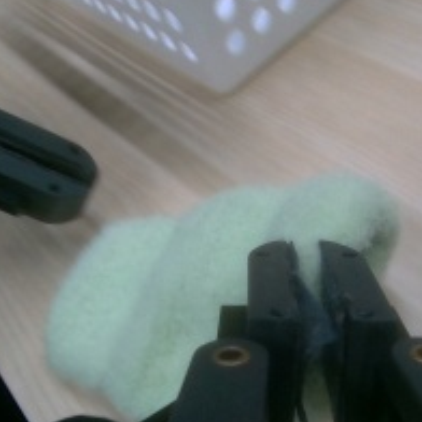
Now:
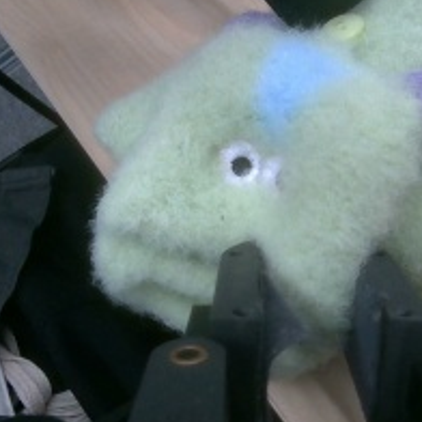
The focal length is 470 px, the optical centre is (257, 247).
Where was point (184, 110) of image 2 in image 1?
moved
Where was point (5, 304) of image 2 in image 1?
out of view
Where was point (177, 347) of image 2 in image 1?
on the gripper
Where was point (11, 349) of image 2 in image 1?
out of view
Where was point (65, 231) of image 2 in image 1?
out of view
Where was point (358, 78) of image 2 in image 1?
moved
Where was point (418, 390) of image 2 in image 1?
on the gripper
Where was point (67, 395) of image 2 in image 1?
out of view
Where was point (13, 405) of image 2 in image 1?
out of view
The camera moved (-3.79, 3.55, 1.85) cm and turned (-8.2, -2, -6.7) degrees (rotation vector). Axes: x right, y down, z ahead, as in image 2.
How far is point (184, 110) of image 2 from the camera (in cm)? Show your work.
In image 1: it moved, so can't triangulate
Depth ≈ 10.3 cm
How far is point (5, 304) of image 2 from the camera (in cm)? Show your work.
In image 1: out of view, so can't triangulate
Depth ≈ 23.0 cm
